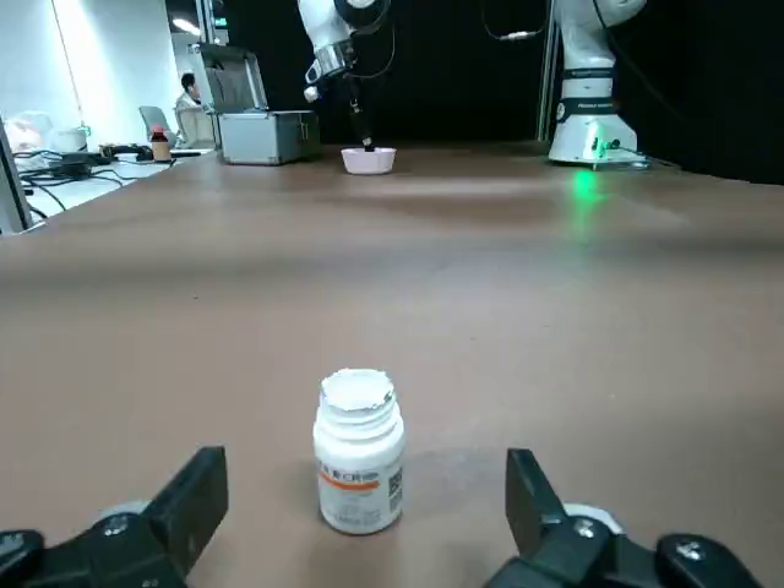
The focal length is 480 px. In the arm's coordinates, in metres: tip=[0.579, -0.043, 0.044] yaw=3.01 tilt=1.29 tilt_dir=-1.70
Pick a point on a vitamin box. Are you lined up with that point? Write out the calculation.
Vitamin box: at (358, 453)
Where the gripper would land if lowered vertically: (375, 548)
Error right in the picture ≈ -0.004 m
Error up in the picture ≈ 0.007 m
Picture right, in the arm's axes = (cos(yaw), sin(yaw)) = (cos(3.01), sin(3.01)) = (-0.991, 0.131)
Picture up, in the arm's axes = (-sin(yaw), cos(yaw)) = (-0.131, -0.991)
Move = error right × picture right + error up × picture up = -0.004 × (-0.991, 0.131) + 0.007 × (-0.131, -0.991) = (0.003, -0.007) m
New position = tip + move = (0.579, -0.043) + (0.003, -0.007) = (0.582, -0.050) m
Distance to move = √(0.003² + (-0.007)²) = 0.008 m
Lined up (within 0.02 m)? 0.008 < 0.02, so yes
